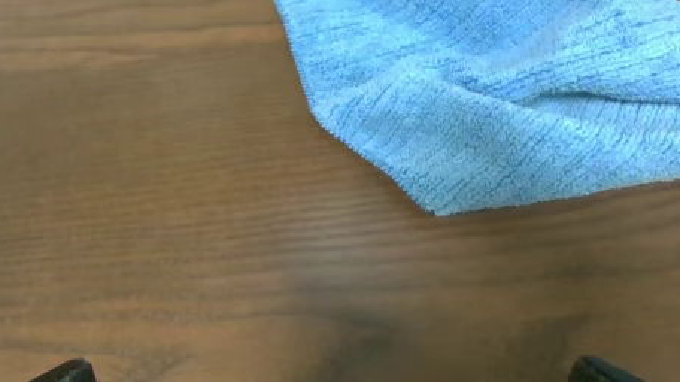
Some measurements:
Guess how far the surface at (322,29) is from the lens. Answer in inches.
11.1
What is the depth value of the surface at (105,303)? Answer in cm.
20.1
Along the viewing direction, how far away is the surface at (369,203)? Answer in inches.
8.8
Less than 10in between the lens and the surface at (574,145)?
yes
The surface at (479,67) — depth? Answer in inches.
9.2
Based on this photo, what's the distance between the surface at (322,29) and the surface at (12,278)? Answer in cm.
20.3
